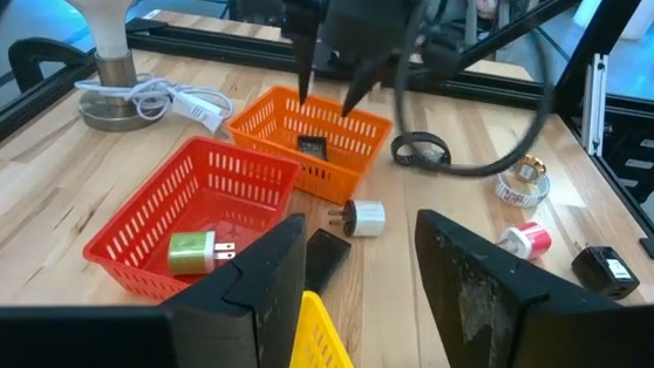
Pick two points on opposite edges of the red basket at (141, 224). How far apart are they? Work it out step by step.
True size ≈ 15.5 cm
Edge pixels: (125, 289), (260, 154)
Size in the image = √((260 - 125)² + (289 - 154)²) = 191 px
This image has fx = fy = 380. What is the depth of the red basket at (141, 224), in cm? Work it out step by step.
Distance from the camera = focal length · true size / size in the image = 380 · 15.5 / 191 = 30.8 cm
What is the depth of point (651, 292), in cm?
35.8
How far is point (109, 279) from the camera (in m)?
0.302
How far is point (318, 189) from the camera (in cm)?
39.2
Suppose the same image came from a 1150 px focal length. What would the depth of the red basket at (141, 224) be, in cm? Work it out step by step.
Distance from the camera = focal length · true size / size in the image = 1150 · 15.5 / 191 = 93.3 cm
